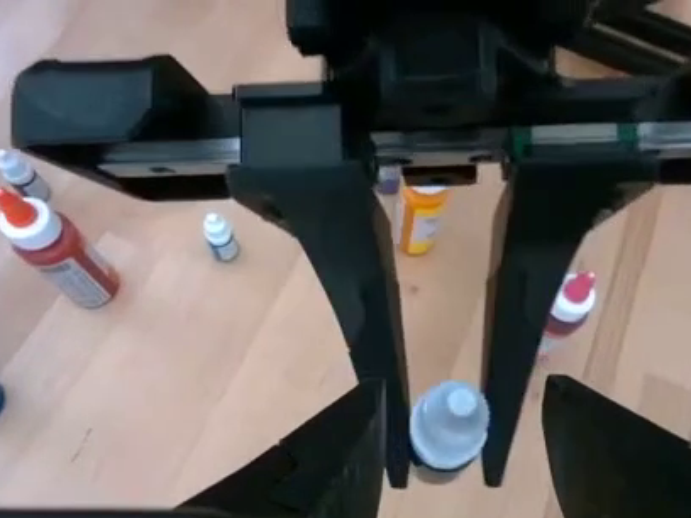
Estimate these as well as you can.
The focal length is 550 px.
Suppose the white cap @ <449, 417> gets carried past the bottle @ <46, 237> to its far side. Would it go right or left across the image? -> left
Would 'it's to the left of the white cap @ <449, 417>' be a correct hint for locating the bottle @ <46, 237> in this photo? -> yes
